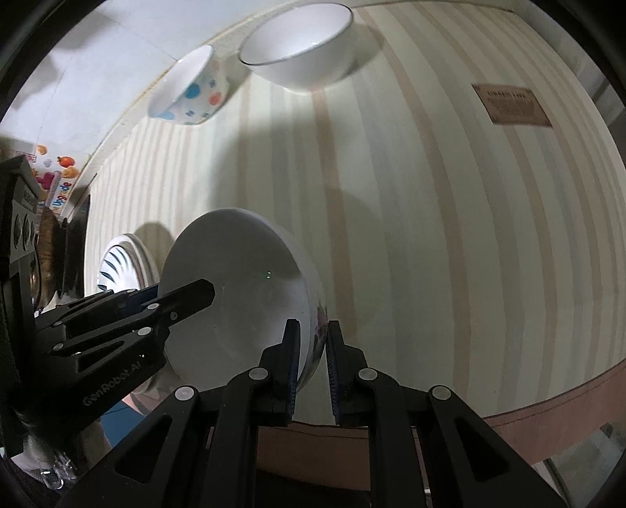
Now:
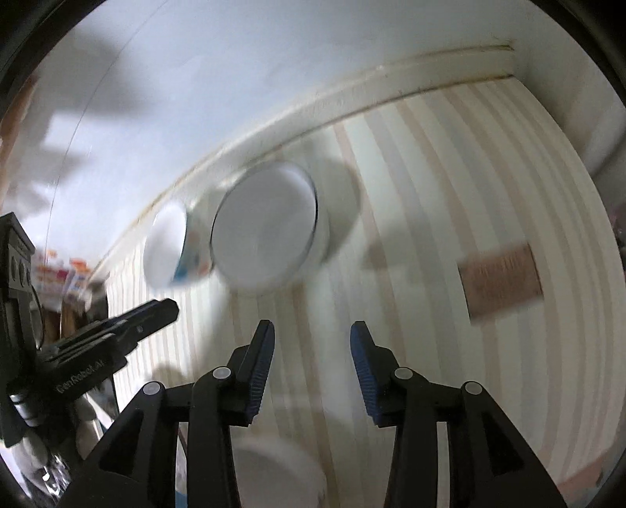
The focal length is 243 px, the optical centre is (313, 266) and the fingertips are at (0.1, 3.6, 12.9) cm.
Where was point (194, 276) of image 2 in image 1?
[205, 104]
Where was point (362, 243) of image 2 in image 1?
[385, 67]
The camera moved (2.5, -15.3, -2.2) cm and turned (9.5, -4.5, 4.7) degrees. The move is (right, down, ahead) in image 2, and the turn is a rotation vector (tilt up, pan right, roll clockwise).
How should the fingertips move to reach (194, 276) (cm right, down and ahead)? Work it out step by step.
Match in image 1: (205, 104)
Lens distortion: too large to triangulate
Depth by eye ~ 26.5 cm
Right of the camera ~ -14.3 cm
Down from the camera ~ 1.2 cm
Offset = (right, down, depth) - fingertips = (-14.3, 1.2, 26.5) - (0.1, 3.6, 12.9) = (-14.4, -2.4, 13.6) cm
Would closing now pinch that exact spot? no
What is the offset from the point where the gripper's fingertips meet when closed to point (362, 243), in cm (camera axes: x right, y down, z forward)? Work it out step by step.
Match in image 1: (385, 67)
Lens distortion: too large to triangulate
Depth by eye ~ 21.5 cm
Right of the camera = (x - centre x) * depth / focal length = (362 - 313) * 21.5 / 243 = 4.3 cm
Down from the camera = (y - centre y) * depth / focal length = (243 - 266) * 21.5 / 243 = -2.0 cm
Offset = (right, down, depth) - fingertips = (4.3, -2.0, 21.5) - (0.1, 3.6, 12.9) = (4.2, -5.6, 8.6) cm
Would closing now pinch that exact spot? no
